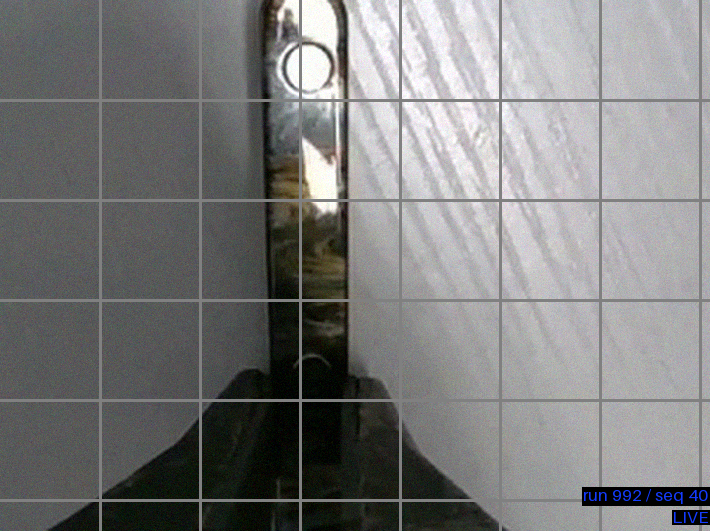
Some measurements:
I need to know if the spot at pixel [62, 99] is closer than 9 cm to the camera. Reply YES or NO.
NO

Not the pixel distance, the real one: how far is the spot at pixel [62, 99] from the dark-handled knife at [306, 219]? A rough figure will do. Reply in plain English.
Straight-line distance, the spot at pixel [62, 99] to the dark-handled knife at [306, 219]: 4 cm.

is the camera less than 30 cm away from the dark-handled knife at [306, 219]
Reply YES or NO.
YES

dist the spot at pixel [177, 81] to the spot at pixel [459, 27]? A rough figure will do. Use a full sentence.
In the real scene, the spot at pixel [177, 81] and the spot at pixel [459, 27] are separated by 4 cm, point to point.

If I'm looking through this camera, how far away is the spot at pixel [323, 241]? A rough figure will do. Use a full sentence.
In this image, the depth of the spot at pixel [323, 241] is roughly 13 cm.

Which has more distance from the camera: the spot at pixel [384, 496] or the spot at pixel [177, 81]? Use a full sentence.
Of the spot at pixel [177, 81] and the spot at pixel [384, 496], the one with the larger depth is the spot at pixel [177, 81].

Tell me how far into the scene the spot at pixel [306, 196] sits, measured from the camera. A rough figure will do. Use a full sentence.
Relative to the camera, the spot at pixel [306, 196] sits at a depth of 13 cm.

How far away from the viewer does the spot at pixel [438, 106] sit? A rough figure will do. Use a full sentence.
The distance between the lens and the spot at pixel [438, 106] is 14 cm.

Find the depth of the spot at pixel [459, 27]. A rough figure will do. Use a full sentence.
The camera depth at the spot at pixel [459, 27] is 14 cm.

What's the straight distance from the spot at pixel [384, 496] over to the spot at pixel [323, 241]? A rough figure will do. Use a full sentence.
The straight-line distance between the spot at pixel [384, 496] and the spot at pixel [323, 241] is 5 cm.

